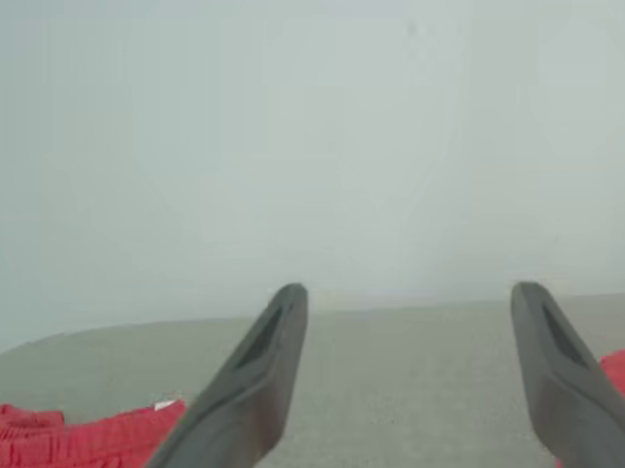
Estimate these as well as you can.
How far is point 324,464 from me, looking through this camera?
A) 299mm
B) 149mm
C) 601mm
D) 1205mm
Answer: A
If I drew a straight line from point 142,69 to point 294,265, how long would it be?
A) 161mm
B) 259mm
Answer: B
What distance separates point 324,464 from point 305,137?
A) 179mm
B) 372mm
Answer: B
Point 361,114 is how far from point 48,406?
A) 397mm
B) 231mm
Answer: A
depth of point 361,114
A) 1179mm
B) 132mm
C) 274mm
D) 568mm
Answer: D
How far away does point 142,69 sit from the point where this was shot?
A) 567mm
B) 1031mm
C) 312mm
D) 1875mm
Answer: A
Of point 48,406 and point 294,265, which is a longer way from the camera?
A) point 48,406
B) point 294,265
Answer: B
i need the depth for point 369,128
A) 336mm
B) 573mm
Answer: B
